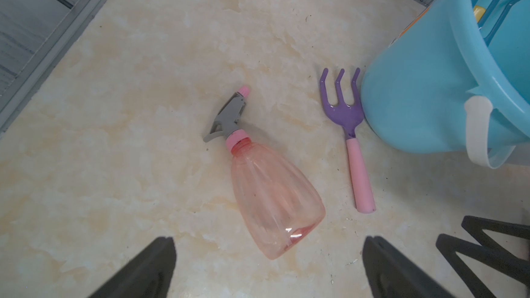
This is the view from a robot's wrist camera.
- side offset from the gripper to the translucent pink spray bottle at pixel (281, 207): Right: 1.9 cm
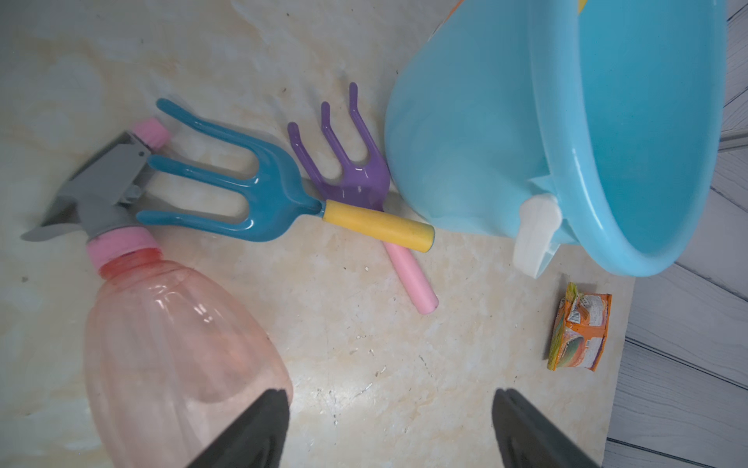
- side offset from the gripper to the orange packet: Right: 30.9 cm
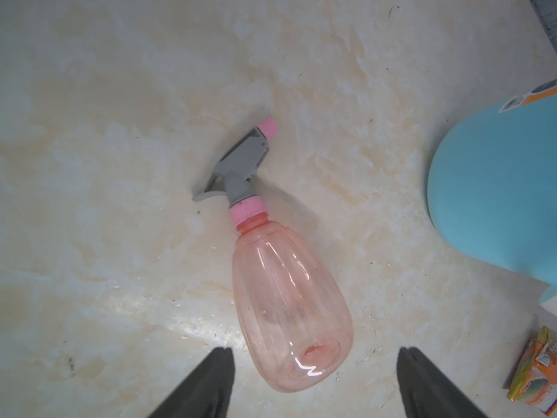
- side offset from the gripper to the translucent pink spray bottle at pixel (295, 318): Left: 0.9 cm
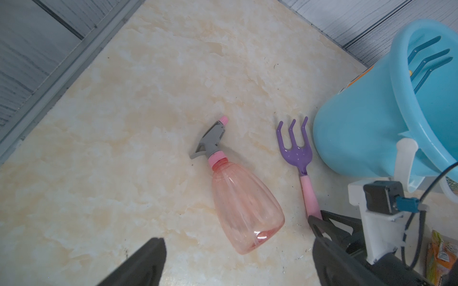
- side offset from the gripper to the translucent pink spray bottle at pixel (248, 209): Right: 1.9 cm
